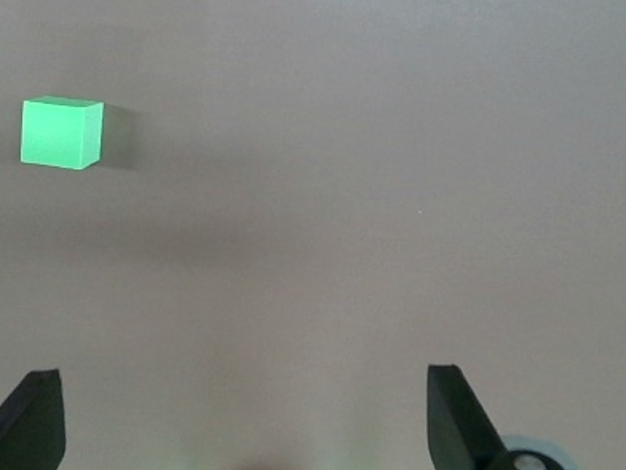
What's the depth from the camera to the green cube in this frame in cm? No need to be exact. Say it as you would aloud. fifty-nine centimetres
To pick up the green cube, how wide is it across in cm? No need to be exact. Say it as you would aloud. seven centimetres
